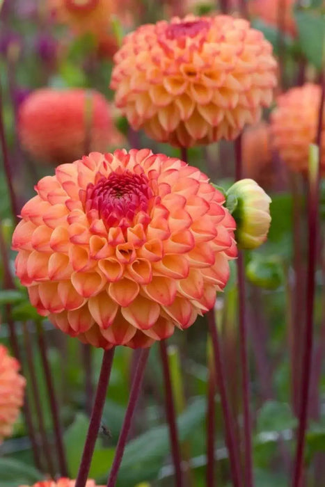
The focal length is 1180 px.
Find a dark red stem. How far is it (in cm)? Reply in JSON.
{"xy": [243, 341], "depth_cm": 62.3}
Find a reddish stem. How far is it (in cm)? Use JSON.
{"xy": [52, 401], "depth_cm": 72.0}
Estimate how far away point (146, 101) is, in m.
0.635
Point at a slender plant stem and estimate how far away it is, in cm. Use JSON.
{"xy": [225, 404], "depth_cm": 60.3}
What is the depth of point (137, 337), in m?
0.472
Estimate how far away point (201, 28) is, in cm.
65.1
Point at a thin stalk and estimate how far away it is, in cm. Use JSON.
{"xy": [38, 401], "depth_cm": 76.8}
